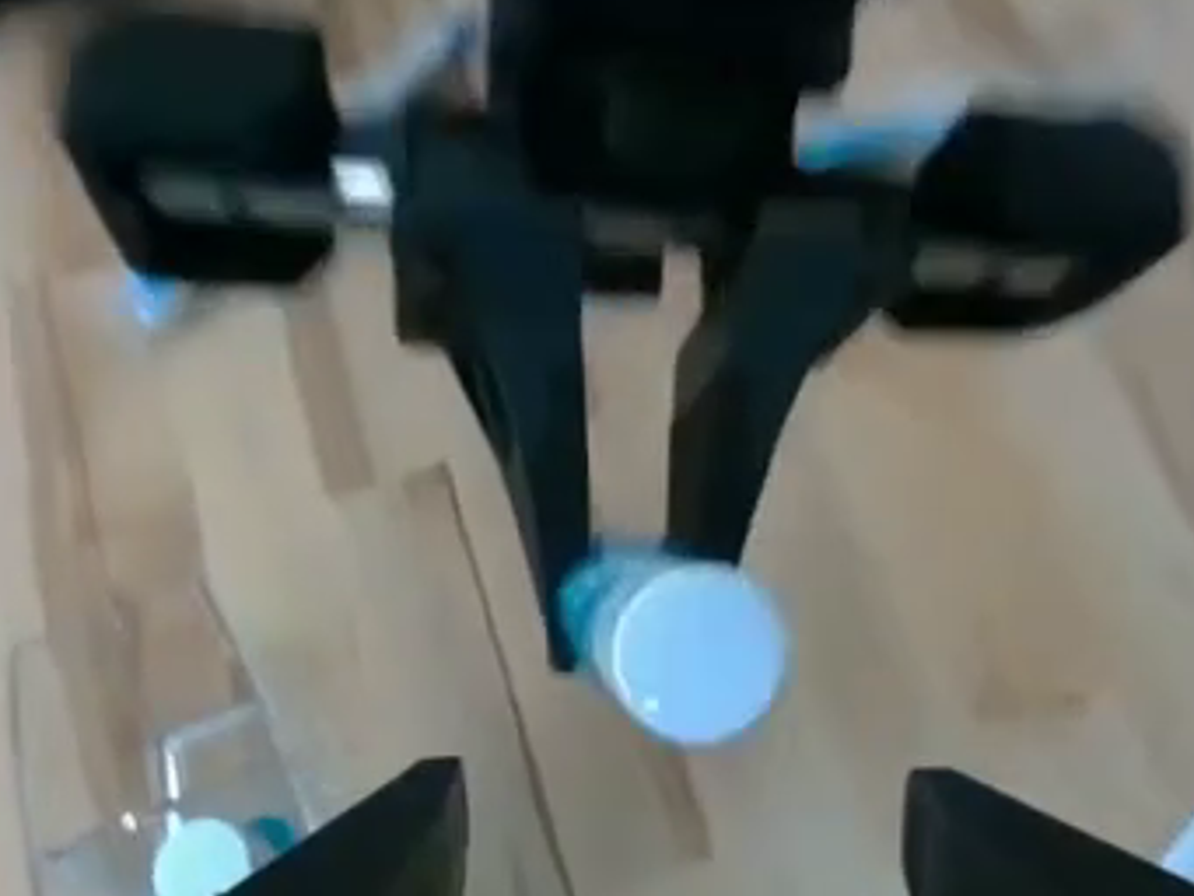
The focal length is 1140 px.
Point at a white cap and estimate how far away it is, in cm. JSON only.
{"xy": [688, 652], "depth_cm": 14.9}
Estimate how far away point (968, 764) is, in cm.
33.8
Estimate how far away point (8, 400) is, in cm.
41.0
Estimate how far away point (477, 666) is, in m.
0.355
